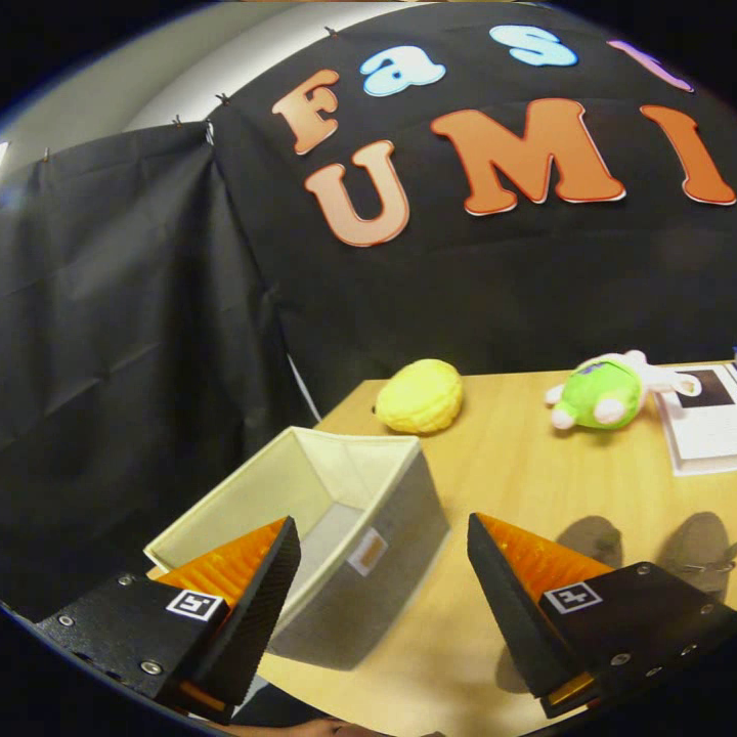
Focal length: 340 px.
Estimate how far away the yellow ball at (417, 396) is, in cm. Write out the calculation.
Physical size: about 14.7 cm
Opposite edges: (378, 396), (462, 396)
Size in pixels = 462 - 378 = 84 px
Distance from the camera = focal length * physical size / size in pixels = 340 * 14.7 / 84 = 59.5 cm
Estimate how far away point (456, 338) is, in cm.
82.5
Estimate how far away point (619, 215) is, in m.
0.46
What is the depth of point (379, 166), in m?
0.68
